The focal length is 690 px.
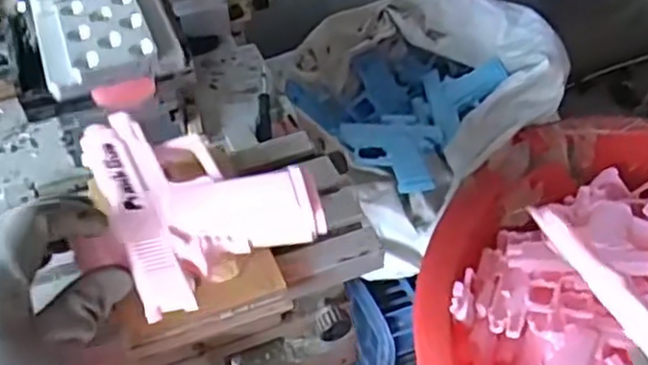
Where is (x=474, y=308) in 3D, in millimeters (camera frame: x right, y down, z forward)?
(155, 130, 714)

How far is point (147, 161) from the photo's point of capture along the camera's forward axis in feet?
1.286

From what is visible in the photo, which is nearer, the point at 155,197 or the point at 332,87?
the point at 155,197

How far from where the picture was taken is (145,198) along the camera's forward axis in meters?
0.373

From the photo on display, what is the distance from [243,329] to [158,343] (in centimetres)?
6.5

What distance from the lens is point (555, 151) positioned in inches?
31.81

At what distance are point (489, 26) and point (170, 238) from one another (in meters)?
0.657

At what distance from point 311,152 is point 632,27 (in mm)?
1935

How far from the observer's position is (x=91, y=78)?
31.4cm

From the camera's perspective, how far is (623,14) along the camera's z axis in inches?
82.71

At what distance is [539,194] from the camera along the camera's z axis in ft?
2.623

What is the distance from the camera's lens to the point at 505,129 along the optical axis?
821 millimetres

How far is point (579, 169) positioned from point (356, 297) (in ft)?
1.057

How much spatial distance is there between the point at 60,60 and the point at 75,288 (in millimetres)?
107

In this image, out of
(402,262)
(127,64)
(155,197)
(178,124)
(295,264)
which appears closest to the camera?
(127,64)

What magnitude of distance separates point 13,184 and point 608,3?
6.543ft

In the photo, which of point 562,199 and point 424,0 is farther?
point 424,0

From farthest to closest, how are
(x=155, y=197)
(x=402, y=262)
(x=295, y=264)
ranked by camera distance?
(x=402, y=262) → (x=295, y=264) → (x=155, y=197)

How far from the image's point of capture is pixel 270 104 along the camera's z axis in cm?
61.3

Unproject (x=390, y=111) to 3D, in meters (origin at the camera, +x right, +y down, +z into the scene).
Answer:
(0.089, -0.094, 0.922)

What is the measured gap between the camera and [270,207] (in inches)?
14.49

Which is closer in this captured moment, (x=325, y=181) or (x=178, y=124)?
(x=325, y=181)

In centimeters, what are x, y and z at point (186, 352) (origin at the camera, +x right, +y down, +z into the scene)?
(-8.1, 10.0, 40.7)
